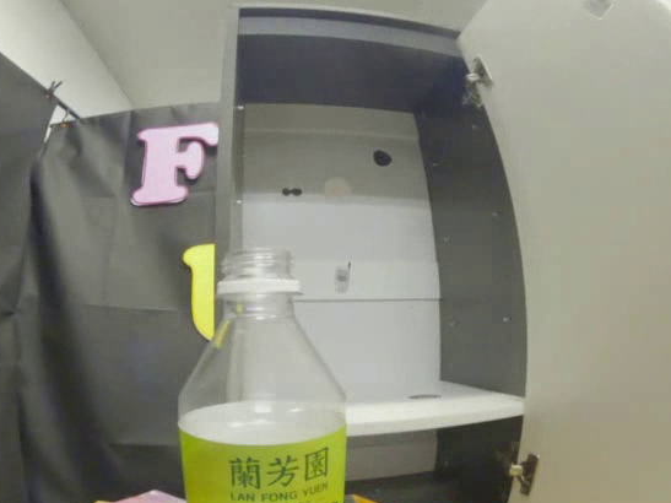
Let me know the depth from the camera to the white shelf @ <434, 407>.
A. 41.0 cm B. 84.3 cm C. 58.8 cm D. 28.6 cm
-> A. 41.0 cm
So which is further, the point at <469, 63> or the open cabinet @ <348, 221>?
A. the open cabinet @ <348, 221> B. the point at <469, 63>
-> A. the open cabinet @ <348, 221>
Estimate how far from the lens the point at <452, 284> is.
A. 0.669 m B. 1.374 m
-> A. 0.669 m
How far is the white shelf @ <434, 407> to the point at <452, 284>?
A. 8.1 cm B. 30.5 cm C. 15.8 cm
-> B. 30.5 cm
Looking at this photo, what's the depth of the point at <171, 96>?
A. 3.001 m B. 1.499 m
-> A. 3.001 m
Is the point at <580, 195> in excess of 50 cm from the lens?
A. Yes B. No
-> B. No
